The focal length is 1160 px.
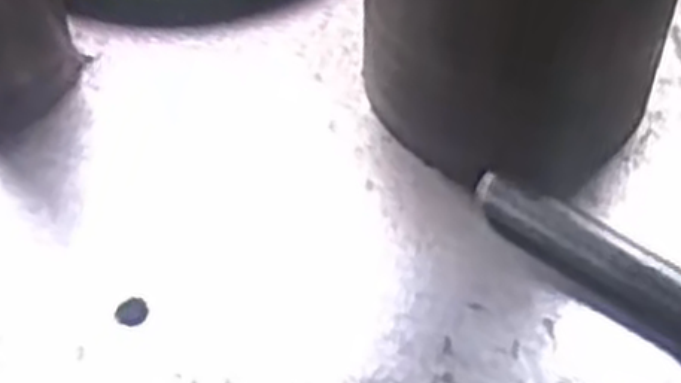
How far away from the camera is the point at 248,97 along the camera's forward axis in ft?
1.797

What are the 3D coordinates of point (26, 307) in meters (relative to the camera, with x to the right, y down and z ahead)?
(-0.130, 0.048, 0.478)

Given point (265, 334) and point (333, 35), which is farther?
point (333, 35)

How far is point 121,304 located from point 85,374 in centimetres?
3.4

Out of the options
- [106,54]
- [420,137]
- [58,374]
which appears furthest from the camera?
[106,54]

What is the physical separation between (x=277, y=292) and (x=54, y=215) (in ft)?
0.352

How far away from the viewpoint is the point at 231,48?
1.858 feet

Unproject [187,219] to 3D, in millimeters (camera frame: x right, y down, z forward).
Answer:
(-67, 12, 504)

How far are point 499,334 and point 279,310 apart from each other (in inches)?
3.48

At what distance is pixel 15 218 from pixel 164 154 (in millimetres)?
72

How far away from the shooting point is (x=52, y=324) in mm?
472

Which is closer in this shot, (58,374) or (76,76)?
(58,374)

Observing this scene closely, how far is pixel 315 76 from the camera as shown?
1.802 feet

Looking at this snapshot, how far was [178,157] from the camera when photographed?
52.6 cm

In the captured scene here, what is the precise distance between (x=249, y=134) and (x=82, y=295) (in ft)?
0.360

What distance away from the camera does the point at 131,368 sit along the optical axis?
0.459 metres

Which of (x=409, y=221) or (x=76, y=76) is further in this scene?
(x=76, y=76)

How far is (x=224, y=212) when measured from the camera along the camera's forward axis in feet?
1.667

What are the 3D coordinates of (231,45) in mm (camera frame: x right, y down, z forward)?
(-53, -72, 568)

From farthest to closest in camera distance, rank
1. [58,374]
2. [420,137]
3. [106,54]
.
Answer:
[106,54], [420,137], [58,374]

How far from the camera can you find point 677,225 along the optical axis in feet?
1.660

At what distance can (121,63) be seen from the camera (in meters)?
0.558

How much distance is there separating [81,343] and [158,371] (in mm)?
36
